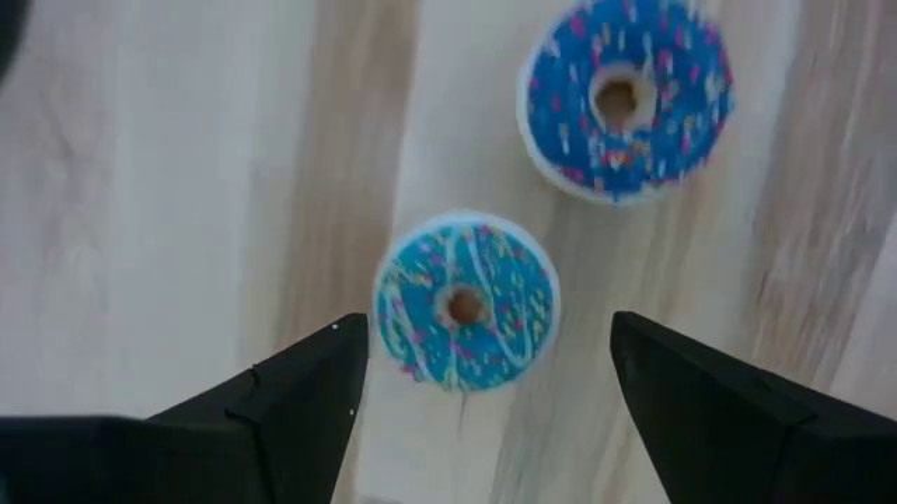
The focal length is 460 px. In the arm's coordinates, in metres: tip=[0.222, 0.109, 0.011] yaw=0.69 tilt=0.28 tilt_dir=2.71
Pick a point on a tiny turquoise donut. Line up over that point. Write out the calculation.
Tiny turquoise donut: pixel (466, 303)
Where the gripper would land: (494, 336)
Offset right in the picture ~ -0.005 m
Offset up in the picture ~ 0.009 m
Picture right, in the arm's axes = (cos(yaw), sin(yaw)) = (cos(0.69), sin(0.69)) = (0.771, 0.637)
Picture up, in the arm's axes = (-sin(yaw), cos(yaw)) = (-0.637, 0.771)
Move = offset right * picture right + offset up * picture up = -0.005 * (0.771, 0.637) + 0.009 * (-0.637, 0.771) = (-0.010, 0.004) m
Target = tip + move = (0.222, 0.109) + (-0.010, 0.004) = (0.212, 0.113) m
Distance to move = sqrt((-0.010)**2 + 0.004**2) = 0.011 m
Lined up to begin with (within 0.02 m)? 0.011 < 0.02, so yes
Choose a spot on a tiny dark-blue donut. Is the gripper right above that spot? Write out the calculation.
Tiny dark-blue donut: pixel (627, 95)
Where the gripper would land: (494, 336)
Offset right in the picture ~ 0.030 m
Offset up in the picture ~ 0.055 m
Picture right, in the arm's axes = (cos(yaw), sin(yaw)) = (cos(0.69), sin(0.69)) = (0.771, 0.637)
Picture up, in the arm's axes = (-sin(yaw), cos(yaw)) = (-0.637, 0.771)
Move = offset right * picture right + offset up * picture up = 0.030 * (0.771, 0.637) + 0.055 * (-0.637, 0.771) = (-0.012, 0.062) m
Target = tip + move = (0.222, 0.109) + (-0.012, 0.062) = (0.210, 0.171) m
Distance to move = sqrt((-0.012)**2 + 0.062**2) = 0.063 m
Lined up (within 0.02 m)? 0.063 >= 0.02, so no
